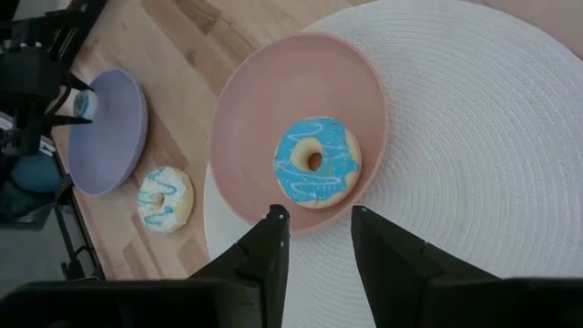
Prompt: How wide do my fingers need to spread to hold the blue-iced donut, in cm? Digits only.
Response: 7.8

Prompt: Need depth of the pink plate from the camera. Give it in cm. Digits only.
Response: 30.7

